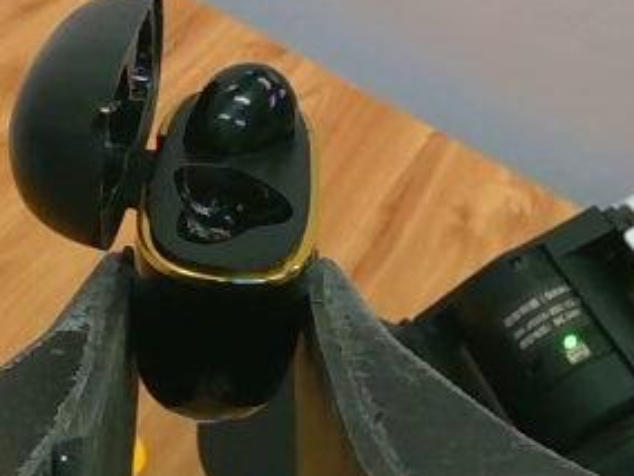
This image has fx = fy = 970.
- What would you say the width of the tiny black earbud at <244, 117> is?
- 1.3 cm
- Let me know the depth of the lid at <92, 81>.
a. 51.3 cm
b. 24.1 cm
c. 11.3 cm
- c.
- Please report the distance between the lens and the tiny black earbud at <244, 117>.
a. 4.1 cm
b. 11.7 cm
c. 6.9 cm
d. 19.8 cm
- b.
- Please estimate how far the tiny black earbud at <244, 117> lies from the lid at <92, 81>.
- 1.9 cm
